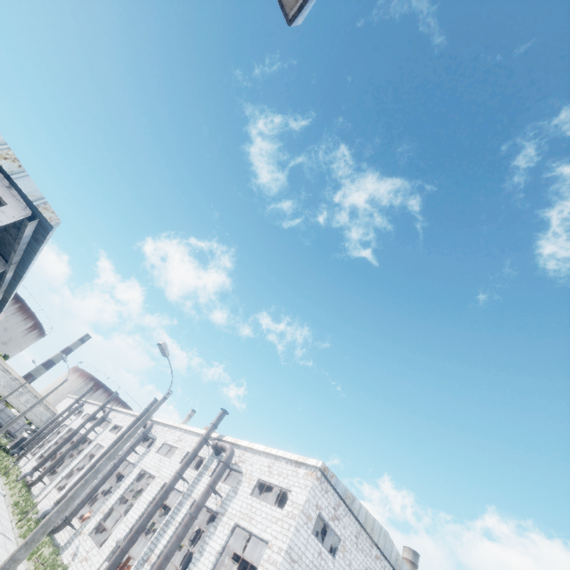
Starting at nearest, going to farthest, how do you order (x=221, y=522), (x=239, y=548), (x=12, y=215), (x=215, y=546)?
(x=12, y=215), (x=215, y=546), (x=221, y=522), (x=239, y=548)

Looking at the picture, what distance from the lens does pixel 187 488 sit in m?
20.7

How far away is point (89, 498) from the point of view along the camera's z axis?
24.2 m

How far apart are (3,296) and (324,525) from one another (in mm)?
28251

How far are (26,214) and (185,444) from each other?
23.4m

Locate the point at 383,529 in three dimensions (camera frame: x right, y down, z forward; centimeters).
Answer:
(692, 1718, 2003)

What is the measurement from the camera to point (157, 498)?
19.7 meters

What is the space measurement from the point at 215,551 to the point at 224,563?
5865cm

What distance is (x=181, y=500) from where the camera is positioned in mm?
20109

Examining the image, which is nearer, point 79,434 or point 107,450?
point 107,450

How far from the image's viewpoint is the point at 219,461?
21.3 metres

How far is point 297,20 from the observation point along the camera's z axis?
457cm

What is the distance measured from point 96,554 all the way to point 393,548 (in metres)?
20.9

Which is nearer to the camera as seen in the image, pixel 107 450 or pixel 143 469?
pixel 143 469

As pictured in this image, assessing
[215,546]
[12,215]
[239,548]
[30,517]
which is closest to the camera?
[12,215]

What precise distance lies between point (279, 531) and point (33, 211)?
58.8 ft

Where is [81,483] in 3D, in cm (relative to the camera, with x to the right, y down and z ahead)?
(-846, 824, 1185)

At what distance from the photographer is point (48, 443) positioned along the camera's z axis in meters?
44.8

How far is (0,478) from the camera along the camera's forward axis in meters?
27.4

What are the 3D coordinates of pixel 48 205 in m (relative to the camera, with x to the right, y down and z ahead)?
(-7.03, -2.37, 8.47)

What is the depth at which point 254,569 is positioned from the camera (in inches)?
1193

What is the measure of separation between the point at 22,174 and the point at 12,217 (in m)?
1.29
